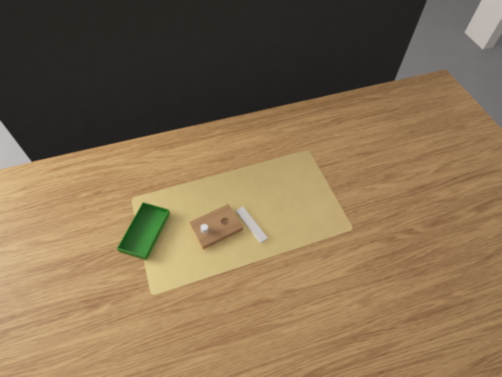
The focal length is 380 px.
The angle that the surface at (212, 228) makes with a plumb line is 90 deg.
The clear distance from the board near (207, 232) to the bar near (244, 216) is 0.8cm.
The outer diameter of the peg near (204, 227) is 1.5cm.
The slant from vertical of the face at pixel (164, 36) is 0 deg.
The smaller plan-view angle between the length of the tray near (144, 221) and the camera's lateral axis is 73 deg.
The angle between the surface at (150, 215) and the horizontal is 0 deg.
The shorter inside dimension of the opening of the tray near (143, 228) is 6.1cm.
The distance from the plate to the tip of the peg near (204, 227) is 1.5cm.
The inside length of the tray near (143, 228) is 11.6cm.
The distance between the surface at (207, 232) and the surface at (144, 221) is 14.6cm.
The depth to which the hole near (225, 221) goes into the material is 0.6cm.
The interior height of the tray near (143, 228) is 1.7cm.
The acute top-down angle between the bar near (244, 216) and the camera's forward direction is 36 deg.
